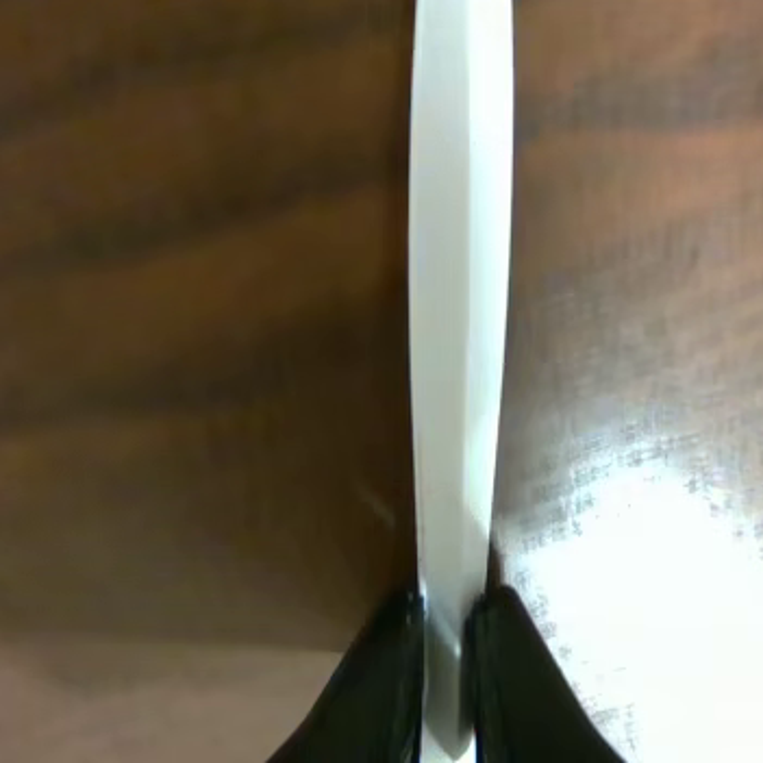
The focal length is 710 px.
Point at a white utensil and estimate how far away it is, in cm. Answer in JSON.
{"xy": [461, 85], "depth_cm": 7.8}
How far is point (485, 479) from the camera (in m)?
0.091
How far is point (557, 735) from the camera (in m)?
0.060
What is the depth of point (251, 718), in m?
0.100
